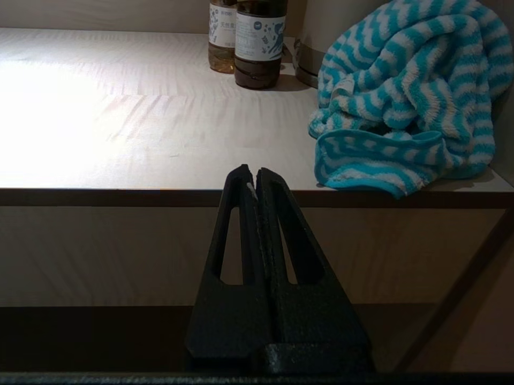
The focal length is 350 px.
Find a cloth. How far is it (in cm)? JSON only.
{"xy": [417, 71], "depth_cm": 30.3}
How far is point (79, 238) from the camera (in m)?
0.318
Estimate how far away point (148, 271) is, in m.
0.351
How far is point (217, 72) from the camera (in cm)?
52.4
